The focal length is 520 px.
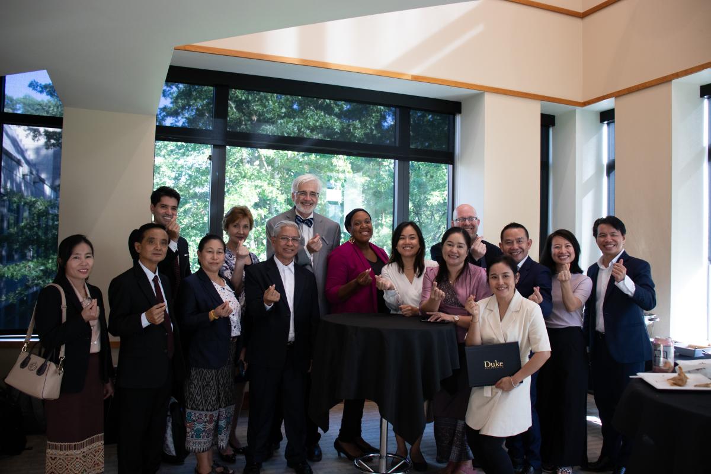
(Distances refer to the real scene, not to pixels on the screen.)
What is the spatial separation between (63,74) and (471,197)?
14.0ft

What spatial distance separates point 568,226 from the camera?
6586 millimetres

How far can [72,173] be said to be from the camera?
4.44m

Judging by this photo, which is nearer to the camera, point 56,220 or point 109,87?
point 109,87

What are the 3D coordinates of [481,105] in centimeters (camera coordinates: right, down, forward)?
(146, -152, 598)

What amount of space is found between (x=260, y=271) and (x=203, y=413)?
929 mm

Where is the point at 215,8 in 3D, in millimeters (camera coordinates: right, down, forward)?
(-697, -1140, 2598)

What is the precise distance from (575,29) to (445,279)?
4748mm

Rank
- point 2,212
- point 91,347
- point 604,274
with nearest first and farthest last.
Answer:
point 91,347
point 604,274
point 2,212

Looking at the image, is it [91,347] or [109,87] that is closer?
[91,347]

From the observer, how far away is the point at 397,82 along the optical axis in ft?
18.6

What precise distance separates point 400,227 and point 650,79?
12.4 ft

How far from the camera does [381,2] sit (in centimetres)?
259

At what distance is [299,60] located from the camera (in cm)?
519

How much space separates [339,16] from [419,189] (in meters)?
3.64

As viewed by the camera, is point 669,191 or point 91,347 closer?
point 91,347

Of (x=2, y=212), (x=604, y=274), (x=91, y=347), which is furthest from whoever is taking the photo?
(x=2, y=212)

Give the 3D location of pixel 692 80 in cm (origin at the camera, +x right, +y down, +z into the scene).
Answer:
(340, -158, 525)

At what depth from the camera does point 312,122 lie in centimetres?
578

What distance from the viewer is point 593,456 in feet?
12.6

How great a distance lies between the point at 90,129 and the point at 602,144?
5868mm

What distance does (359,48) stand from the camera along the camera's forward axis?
5484 millimetres

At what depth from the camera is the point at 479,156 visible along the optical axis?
5.98 meters
